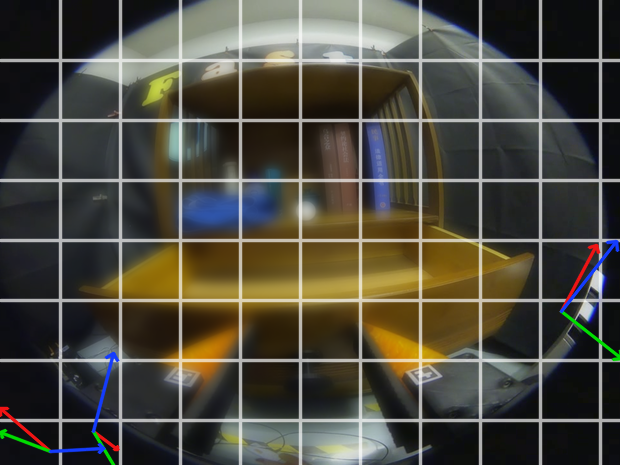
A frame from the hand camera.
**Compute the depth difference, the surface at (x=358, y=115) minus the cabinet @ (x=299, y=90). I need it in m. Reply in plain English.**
The surface at (x=358, y=115) is 0.189 meters farther back.

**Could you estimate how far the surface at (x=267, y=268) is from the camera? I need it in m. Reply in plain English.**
Around 0.459 meters.

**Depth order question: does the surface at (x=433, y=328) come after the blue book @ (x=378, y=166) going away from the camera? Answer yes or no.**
No.

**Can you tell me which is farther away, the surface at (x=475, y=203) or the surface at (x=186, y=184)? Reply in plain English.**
I think the surface at (x=475, y=203).

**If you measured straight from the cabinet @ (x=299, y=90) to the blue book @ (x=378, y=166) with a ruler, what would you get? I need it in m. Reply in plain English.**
~0.305 meters

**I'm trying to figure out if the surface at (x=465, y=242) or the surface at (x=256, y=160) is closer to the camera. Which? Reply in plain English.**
The closer one is the surface at (x=465, y=242).

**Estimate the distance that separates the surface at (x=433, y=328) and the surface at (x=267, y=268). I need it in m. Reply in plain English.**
Close to 0.377 meters.

